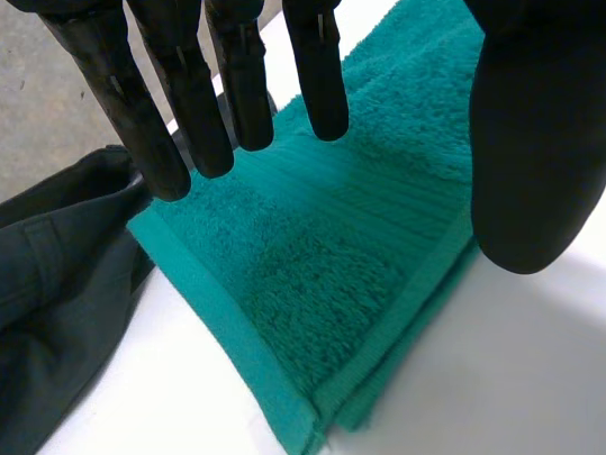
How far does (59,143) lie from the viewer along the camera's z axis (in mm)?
583

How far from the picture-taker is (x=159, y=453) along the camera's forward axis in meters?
0.18

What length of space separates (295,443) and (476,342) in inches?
2.46

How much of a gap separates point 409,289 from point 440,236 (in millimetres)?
20

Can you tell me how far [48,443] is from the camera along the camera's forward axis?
232 millimetres

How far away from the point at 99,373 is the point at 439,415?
199 mm

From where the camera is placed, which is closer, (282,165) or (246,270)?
(246,270)

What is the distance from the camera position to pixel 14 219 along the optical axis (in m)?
0.29

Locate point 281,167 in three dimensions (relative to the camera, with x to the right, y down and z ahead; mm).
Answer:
(-11, -31, 232)

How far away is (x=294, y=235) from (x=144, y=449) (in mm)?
110

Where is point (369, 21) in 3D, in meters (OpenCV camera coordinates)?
(0.053, -0.164, 0.352)

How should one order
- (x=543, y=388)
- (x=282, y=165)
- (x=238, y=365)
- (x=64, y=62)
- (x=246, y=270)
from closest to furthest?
(x=543, y=388)
(x=238, y=365)
(x=246, y=270)
(x=282, y=165)
(x=64, y=62)

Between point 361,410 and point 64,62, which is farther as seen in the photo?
point 64,62

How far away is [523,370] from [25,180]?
631mm

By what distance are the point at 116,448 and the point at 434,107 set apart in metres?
0.20

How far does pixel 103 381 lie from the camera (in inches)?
9.38

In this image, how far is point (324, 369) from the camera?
13.7cm

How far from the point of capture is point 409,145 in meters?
0.17

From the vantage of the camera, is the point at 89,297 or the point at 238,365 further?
the point at 89,297

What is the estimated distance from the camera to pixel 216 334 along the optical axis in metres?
0.18

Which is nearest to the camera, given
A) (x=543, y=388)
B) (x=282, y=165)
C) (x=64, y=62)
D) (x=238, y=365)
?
(x=543, y=388)

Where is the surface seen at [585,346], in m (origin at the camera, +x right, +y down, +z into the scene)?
(0.072, 0.030, 0.109)

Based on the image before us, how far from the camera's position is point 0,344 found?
9.00 inches
